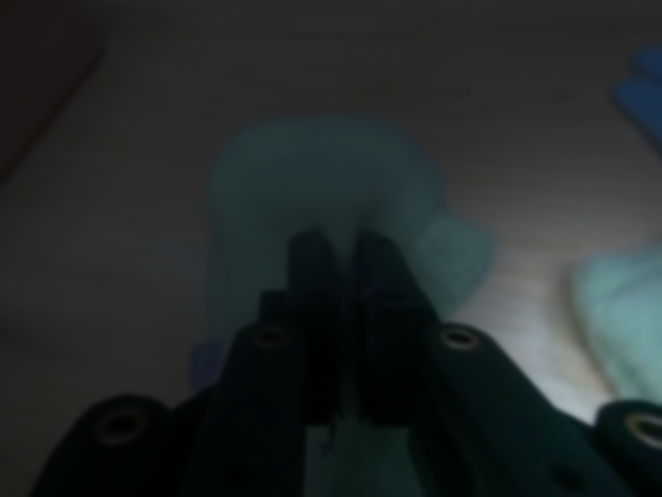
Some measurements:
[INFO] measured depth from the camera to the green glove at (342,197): 131 mm
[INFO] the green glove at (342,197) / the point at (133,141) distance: 169 mm
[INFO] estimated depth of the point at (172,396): 167 mm
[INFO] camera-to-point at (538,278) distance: 185 mm
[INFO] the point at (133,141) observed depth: 246 mm
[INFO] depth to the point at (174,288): 193 mm
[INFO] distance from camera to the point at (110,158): 240 mm
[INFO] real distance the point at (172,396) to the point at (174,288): 48 mm
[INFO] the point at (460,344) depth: 72 mm
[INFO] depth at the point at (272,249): 135 mm
